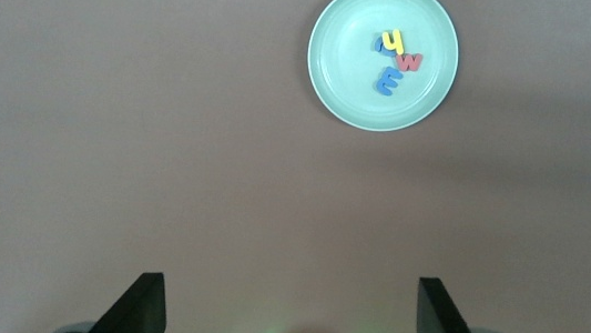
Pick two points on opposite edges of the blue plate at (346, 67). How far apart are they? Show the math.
True size ≈ 19.7 cm
Edges: (308, 55), (457, 55)
Apparent size = 457 - 308 = 149 px
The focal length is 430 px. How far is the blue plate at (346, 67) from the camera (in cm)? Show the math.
Distance from the camera = focal length * true size / apparent size = 430 * 19.7 / 149 = 56.9 cm
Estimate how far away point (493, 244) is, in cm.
66.2
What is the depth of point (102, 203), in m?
0.680
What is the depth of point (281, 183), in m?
0.655
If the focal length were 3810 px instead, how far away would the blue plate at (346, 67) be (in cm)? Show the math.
Distance from the camera = focal length * true size / apparent size = 3810 * 19.7 / 149 = 503.7 cm
